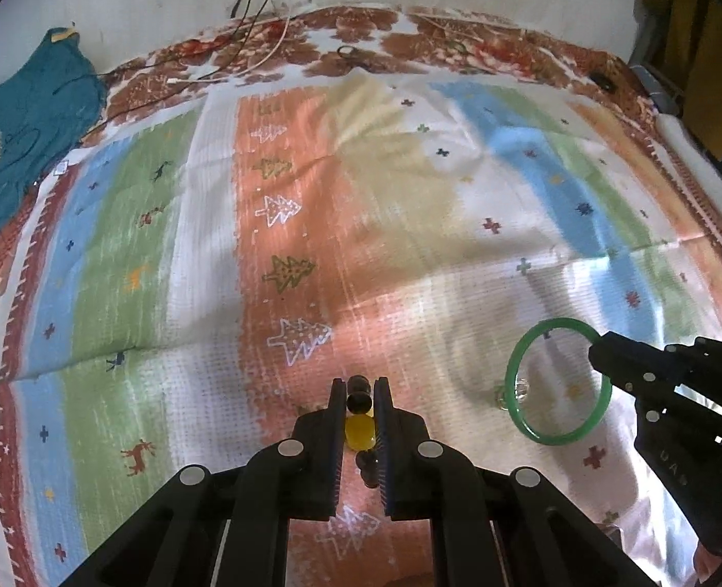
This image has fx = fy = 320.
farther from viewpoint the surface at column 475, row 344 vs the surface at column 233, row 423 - The surface at column 475, row 344
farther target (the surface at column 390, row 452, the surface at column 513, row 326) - The surface at column 513, row 326
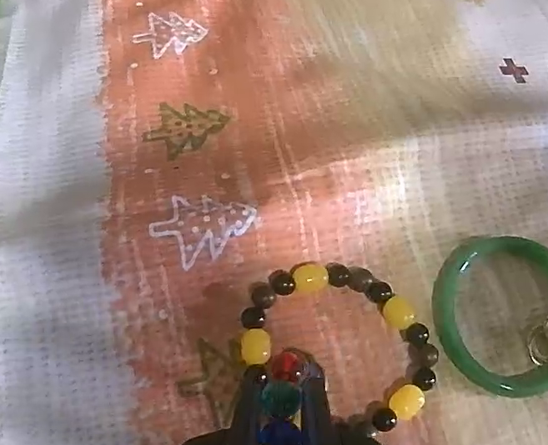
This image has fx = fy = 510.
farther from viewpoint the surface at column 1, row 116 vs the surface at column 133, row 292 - The surface at column 1, row 116
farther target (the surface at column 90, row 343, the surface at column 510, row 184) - The surface at column 510, row 184
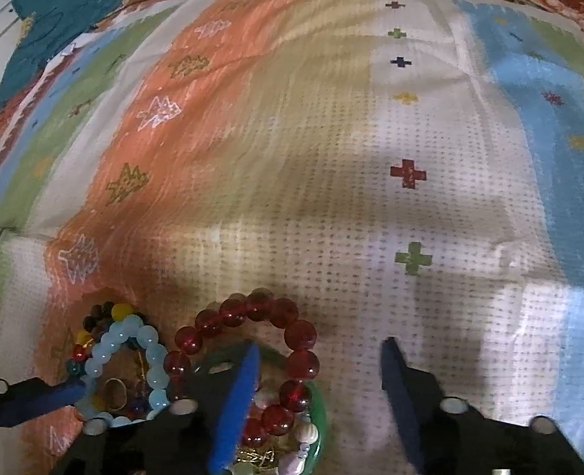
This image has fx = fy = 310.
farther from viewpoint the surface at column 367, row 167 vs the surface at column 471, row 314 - The surface at column 367, row 167
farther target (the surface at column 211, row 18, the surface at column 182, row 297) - The surface at column 211, row 18
